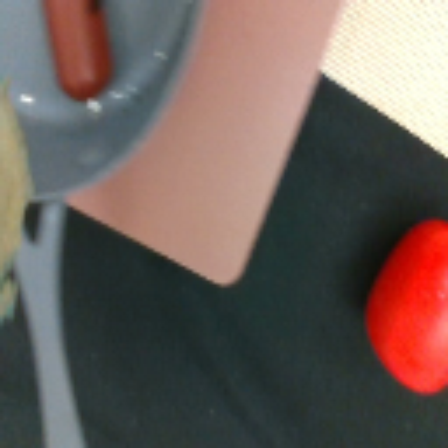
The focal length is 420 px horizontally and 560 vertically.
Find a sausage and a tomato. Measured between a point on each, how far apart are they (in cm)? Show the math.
Sausage: pixel (78, 29), depth ≈ 15.1 cm
Tomato: pixel (407, 313), depth ≈ 20.5 cm
Difference across the image ≈ 16.1 cm
Depth difference = 20.5 − 15.1 = 5.4 cm
Total distance = √(difference across the image² + depth difference²) = √(16.1² + 5.4²) = 17.0 cm
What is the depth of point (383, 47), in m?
0.200
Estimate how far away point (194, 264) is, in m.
0.193
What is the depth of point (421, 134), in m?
0.216
